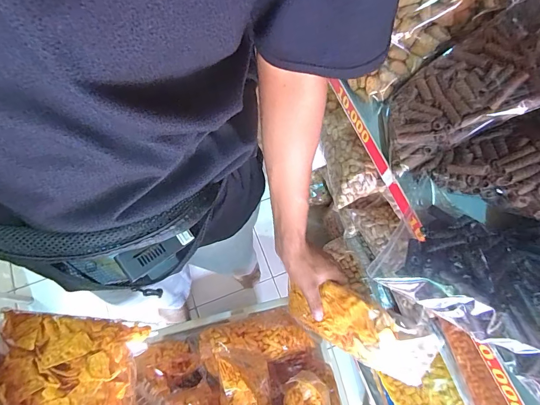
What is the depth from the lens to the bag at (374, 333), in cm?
52.7
